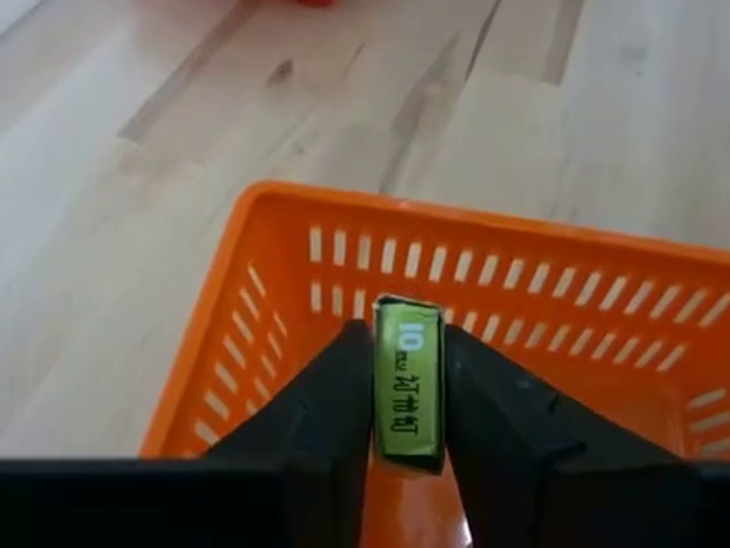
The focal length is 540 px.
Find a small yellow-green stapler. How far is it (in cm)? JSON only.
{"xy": [405, 380], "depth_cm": 8.8}
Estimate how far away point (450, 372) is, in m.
0.091
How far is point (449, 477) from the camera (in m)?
0.160
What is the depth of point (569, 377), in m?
0.177
